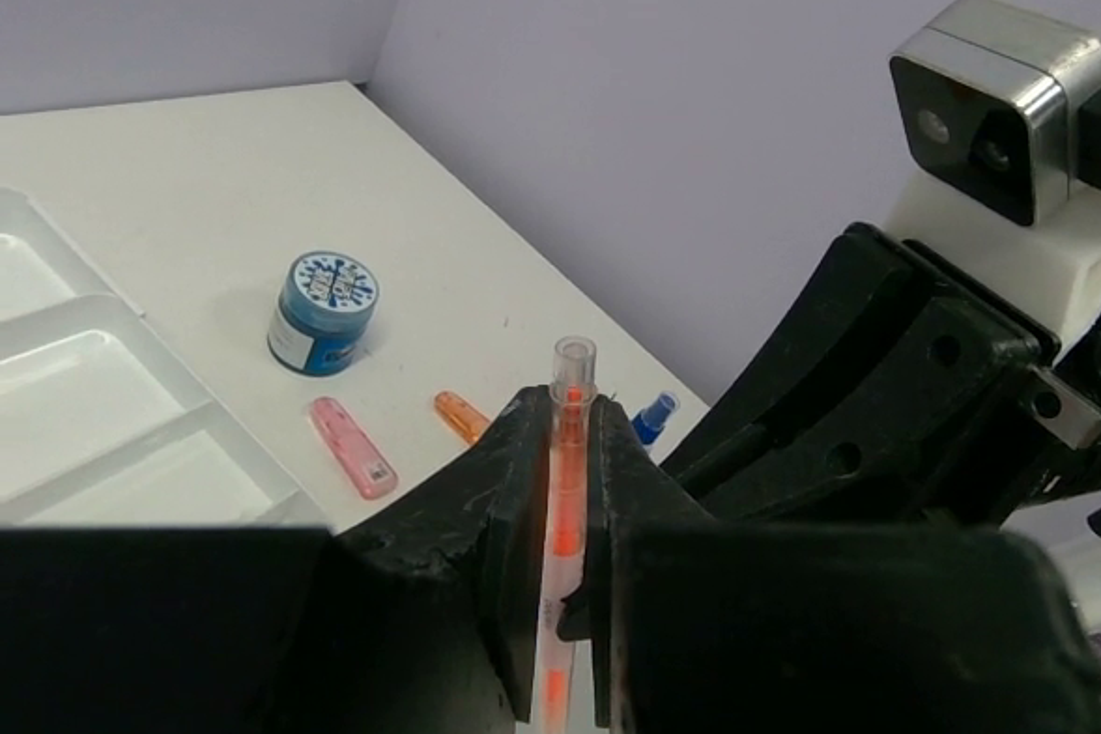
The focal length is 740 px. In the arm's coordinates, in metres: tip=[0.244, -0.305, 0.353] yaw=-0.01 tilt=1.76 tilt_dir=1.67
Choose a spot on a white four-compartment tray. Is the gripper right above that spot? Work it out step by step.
White four-compartment tray: pixel (114, 437)
Where the gripper would land: (568, 413)
Error right in the image ≈ -0.147 m
Error up in the image ≈ 0.196 m, ignoring height (the point only appears below the landing spot because of the viewpoint)
Image right, in the arm's axes = (cos(yaw), sin(yaw)) = (cos(-0.01), sin(-0.01)) = (1.000, -0.010)
Image up, in the arm's axes = (-sin(yaw), cos(yaw)) = (0.010, 1.000)
Move = error right × image right + error up × image up = -0.147 × (1.000, -0.010) + 0.196 × (0.010, 1.000) = (-0.145, 0.197) m
Goal = tip + move = (0.244, -0.305) + (-0.145, 0.197) = (0.099, -0.108) m
Distance to move = √((-0.145)² + 0.197²) = 0.245 m
Lined up (within 0.02 m)? 0.245 ≥ 0.02, so no
